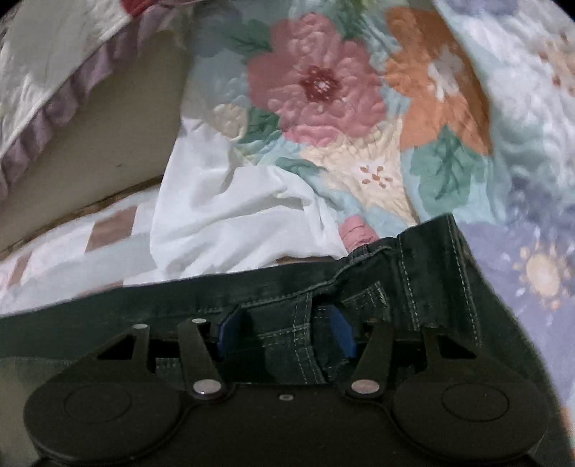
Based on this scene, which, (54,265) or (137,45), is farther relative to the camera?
(54,265)

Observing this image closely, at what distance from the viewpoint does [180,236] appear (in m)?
0.259

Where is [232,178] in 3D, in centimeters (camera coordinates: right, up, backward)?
(-5.8, 8.3, -28.8)

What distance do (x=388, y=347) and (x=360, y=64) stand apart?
0.289 metres

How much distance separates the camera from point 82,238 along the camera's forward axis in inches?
11.75

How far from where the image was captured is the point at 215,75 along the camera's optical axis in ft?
0.793

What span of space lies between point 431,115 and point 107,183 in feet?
1.354

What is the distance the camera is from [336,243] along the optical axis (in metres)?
0.231

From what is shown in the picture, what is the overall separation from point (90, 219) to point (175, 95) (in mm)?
218

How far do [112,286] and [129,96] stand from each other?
0.673 ft

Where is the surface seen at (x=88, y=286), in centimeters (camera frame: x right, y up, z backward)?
(-21.3, -3.6, -23.5)

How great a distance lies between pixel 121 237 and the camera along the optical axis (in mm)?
286

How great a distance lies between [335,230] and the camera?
9.46 inches

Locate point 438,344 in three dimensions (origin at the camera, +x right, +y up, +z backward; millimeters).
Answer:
(49, -29, -73)

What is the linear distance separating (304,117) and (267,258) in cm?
17.0

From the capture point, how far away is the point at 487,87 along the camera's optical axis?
0.500ft

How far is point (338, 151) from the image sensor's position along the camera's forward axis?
0.973ft

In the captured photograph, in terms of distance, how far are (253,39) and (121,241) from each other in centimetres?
27.3

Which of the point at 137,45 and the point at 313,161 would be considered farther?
the point at 313,161

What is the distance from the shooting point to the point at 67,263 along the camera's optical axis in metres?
0.265

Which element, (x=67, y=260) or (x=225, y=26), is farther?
(x=67, y=260)
